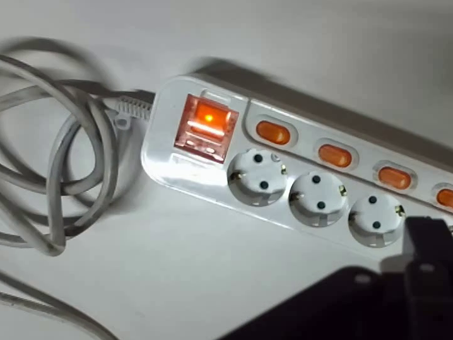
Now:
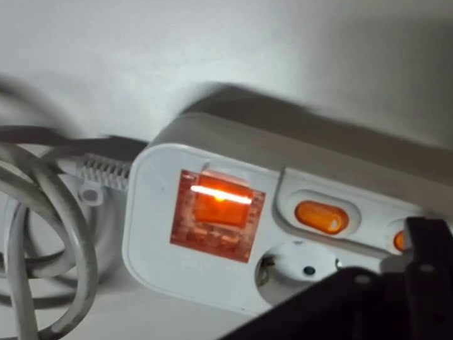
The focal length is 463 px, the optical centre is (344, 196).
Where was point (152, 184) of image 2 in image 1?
[168, 103]
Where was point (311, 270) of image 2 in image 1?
[266, 185]
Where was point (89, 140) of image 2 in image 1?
[124, 92]
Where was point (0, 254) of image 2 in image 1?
[42, 177]
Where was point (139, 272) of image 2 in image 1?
[150, 170]
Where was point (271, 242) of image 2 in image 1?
[240, 149]
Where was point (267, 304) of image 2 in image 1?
[234, 198]
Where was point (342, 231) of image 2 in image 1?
[286, 143]
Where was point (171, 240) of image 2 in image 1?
[175, 145]
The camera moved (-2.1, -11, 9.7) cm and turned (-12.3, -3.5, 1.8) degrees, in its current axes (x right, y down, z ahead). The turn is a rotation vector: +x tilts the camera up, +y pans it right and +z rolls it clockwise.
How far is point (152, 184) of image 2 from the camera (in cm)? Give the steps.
In image 1: (168, 103)
Lens distortion: small
With the camera's turn undone = (168, 103) rotated by (12.3, 3.5, -1.8) degrees = (185, 2)
Shift in y = 2 - 184 = -182 px
Pixels from centre = 2 - 196 = -194 px
Depth = (focal length * move down - pixels from centre * move ahead) / shift = (463 * (-11) - (-194) * 9.7) / (-182) = (-5093 - (-1881.8)) / (-182) = -3211.2 / (-182) = 17.6 cm
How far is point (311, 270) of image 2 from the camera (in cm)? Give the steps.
In image 1: (266, 185)
Lens distortion: small
With the camera's turn undone = (266, 185) rotated by (12.3, 3.5, -1.8) degrees = (291, 86)
Shift in y = 86 - 270 = -184 px
Pixels from centre = 86 - 196 = -110 px
Depth = (focal length * move down - pixels from centre * move ahead) / shift = (463 * (-11) - (-110) * 9.7) / (-184) = (-5093 - (-1067)) / (-184) = -4026 / (-184) = 21.9 cm
